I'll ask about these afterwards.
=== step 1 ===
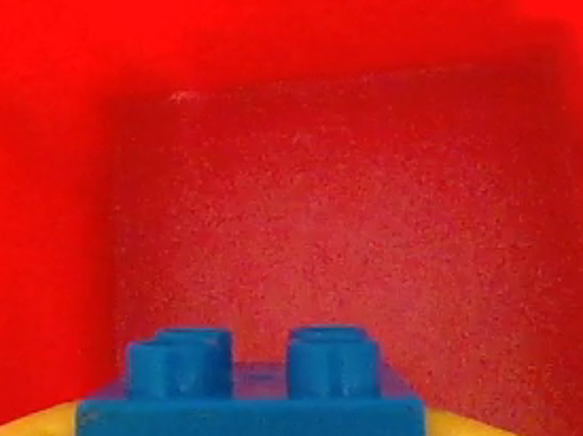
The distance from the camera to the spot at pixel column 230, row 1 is 14.0 cm.
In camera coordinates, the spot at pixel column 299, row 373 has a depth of 7.7 cm.
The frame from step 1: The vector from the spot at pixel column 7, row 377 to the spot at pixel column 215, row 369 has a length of 5.8 cm.
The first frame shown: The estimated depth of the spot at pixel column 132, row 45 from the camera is 15.4 cm.
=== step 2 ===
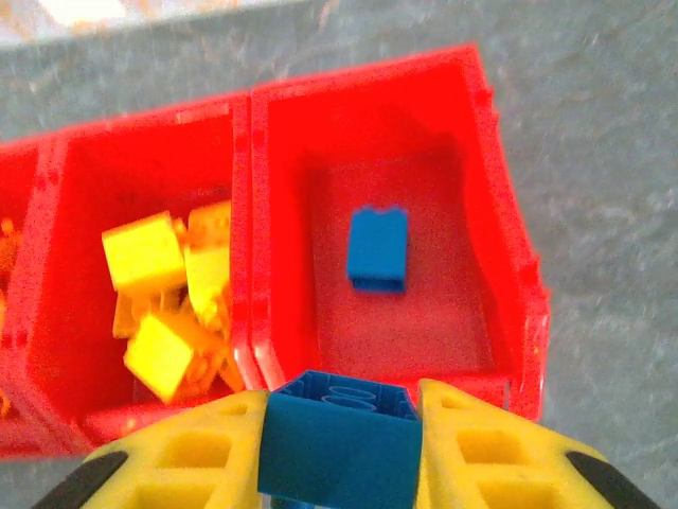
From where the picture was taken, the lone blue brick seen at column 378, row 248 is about 22.4 cm away.
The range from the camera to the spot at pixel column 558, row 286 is 23.5 cm.
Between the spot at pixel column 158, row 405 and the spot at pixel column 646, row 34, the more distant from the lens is the spot at pixel column 646, row 34.
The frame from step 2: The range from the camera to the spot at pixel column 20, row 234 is 26.6 cm.
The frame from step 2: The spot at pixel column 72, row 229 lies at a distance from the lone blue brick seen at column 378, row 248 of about 17.1 cm.
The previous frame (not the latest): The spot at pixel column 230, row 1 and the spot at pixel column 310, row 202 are 5.2 cm apart.
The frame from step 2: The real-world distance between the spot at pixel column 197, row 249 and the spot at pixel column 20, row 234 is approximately 13.2 cm.
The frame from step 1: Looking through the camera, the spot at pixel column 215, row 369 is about 7.8 cm away.
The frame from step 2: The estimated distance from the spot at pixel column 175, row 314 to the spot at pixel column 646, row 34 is 35.6 cm.
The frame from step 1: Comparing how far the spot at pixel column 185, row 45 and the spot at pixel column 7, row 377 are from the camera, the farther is the spot at pixel column 185, row 45.
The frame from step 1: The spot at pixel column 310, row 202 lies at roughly 17.6 cm from the camera.
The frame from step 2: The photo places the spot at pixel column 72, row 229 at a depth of 22.9 cm.
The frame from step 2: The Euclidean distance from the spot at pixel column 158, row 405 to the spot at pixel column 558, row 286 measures 22.6 cm.
